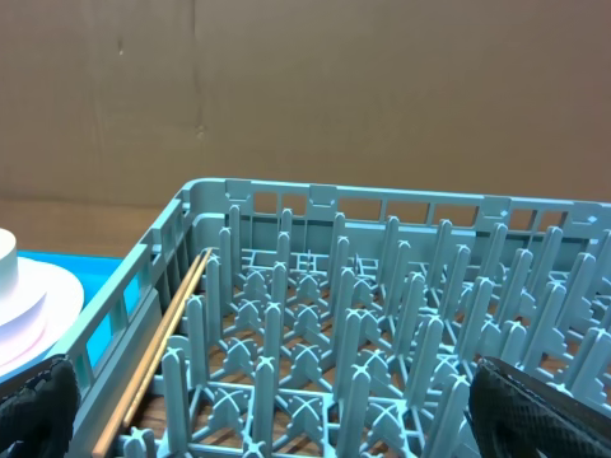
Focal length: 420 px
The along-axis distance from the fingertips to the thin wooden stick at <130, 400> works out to 13.1 centimeters.
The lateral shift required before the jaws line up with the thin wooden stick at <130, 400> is 9.6 centimeters to the left.
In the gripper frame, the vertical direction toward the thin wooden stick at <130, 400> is down.
